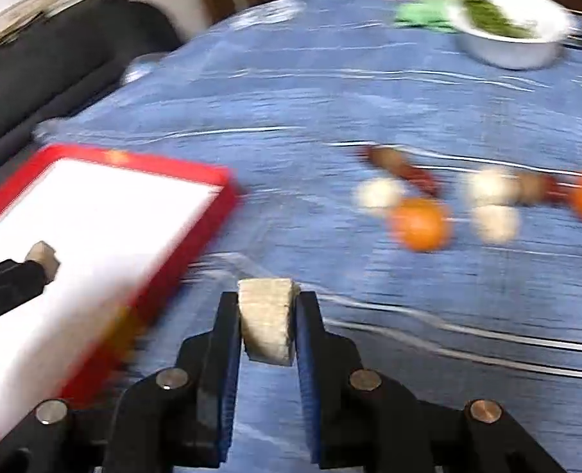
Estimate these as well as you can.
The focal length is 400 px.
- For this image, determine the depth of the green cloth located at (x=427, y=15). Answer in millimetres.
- It's about 453 mm away.
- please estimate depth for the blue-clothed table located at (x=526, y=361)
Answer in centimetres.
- It's 15.8 cm away.
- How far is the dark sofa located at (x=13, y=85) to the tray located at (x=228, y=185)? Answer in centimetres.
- Roughly 107.0 cm in a straight line.
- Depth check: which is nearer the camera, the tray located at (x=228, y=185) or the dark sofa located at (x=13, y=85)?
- The tray, it seems.
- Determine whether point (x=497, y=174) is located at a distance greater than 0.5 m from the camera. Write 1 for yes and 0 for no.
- 0
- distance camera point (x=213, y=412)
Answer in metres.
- About 0.070 m from the camera.
